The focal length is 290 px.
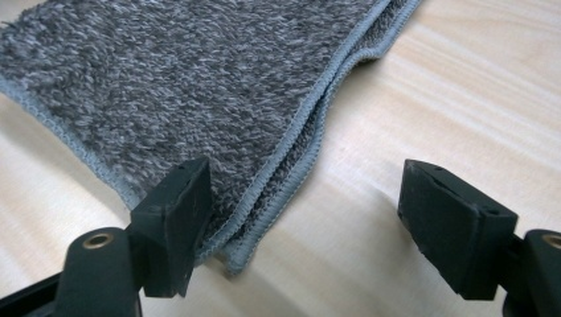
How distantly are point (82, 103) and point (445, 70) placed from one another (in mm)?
159

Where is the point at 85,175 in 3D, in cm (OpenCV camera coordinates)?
(-7.3, 0.6, 10.7)

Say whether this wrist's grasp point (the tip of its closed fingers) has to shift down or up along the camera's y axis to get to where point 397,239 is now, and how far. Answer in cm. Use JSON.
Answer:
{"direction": "down", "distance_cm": 2.0}

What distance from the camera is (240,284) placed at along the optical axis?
0.095 metres

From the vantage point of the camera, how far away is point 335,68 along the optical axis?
0.378 ft

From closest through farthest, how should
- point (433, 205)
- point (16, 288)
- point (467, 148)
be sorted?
1. point (433, 205)
2. point (16, 288)
3. point (467, 148)

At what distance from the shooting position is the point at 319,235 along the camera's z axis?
10.2cm

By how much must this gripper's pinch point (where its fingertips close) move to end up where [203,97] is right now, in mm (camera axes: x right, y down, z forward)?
(-39, -33, 1)

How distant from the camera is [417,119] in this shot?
0.405 feet

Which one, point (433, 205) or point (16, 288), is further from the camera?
point (16, 288)

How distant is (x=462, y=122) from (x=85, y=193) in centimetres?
15.7

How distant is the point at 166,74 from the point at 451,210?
0.374 feet

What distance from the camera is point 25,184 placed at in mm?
113

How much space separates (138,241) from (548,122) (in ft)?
0.529

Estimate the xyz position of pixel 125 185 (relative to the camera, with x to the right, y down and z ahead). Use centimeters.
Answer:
(-5.2, 0.9, 9.6)

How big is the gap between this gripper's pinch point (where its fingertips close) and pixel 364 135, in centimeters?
3.3

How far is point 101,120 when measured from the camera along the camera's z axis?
0.107 m

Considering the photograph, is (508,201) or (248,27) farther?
(248,27)

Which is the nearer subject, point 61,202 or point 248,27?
point 61,202

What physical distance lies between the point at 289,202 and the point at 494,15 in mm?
153

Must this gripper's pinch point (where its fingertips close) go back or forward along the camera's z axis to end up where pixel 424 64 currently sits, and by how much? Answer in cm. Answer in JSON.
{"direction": "forward", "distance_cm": 2.5}

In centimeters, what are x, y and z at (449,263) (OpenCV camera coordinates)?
(4.2, 2.5, 7.0)

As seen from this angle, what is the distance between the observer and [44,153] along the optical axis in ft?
0.389

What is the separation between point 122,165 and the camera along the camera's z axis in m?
0.099

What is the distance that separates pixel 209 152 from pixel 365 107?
71 millimetres

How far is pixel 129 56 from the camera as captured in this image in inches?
5.02

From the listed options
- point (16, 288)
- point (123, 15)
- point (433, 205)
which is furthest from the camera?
point (123, 15)
